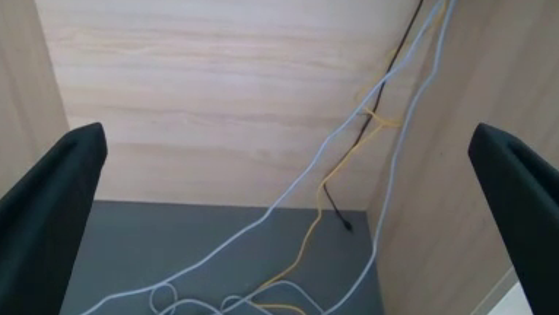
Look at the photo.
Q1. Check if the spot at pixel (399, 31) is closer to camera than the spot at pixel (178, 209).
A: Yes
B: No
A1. A

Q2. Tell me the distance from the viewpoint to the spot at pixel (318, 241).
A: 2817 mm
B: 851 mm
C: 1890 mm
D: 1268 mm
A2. D

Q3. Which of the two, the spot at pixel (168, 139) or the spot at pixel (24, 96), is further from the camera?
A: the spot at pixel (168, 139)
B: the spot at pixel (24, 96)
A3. A

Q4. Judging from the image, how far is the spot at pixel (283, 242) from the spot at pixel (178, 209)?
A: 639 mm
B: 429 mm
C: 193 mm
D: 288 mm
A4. D

